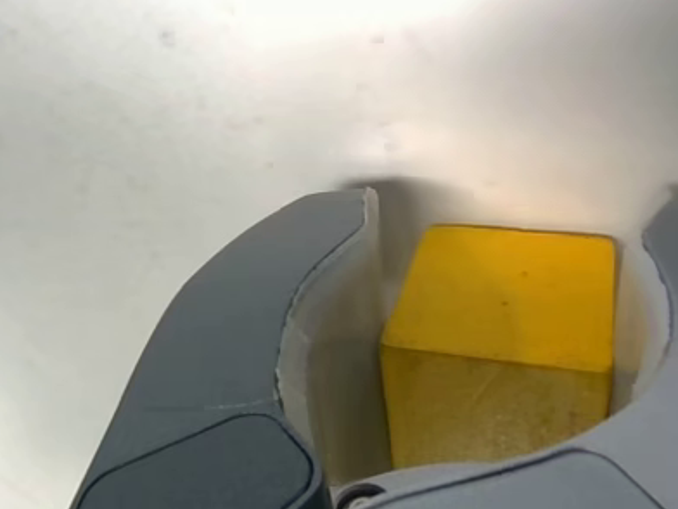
Input: How much farther from the viewer is the point at (419, 347) than the point at (154, 369)? (in cm) Leave out the unit.
Output: 3.2
Input: Farther one, the yellow cube at (504, 321) or the point at (393, 161)?
Output: point at (393, 161)
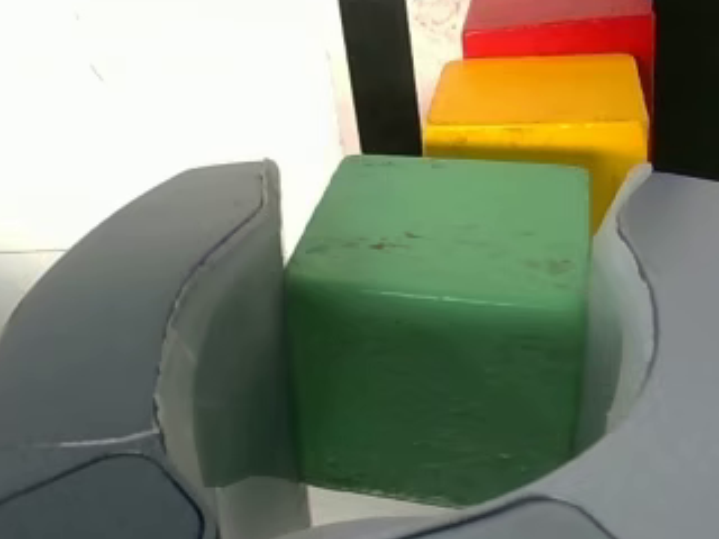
Input: How much farther from the viewer is the point at (162, 160) than the yellow cube at (533, 117)? (in cm) Leave out the unit.
Output: 10.6
Input: Farther one, the red cube at (560, 16) or the green cube at (441, 324)?
Output: red cube
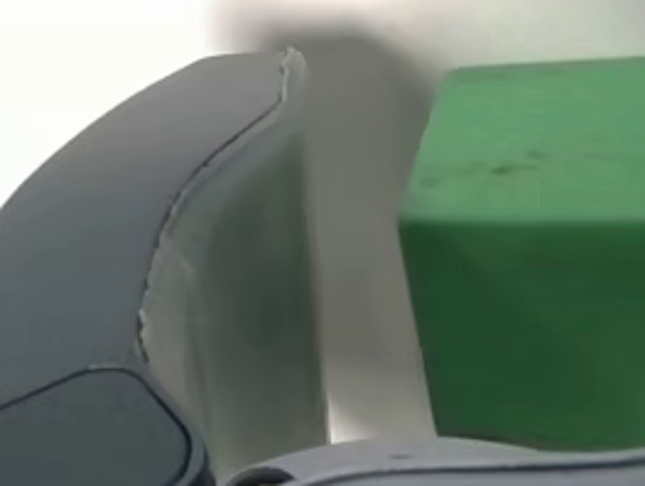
Input: Farther one, the point at (359, 146) or the green cube at (572, 227)?
Output: point at (359, 146)
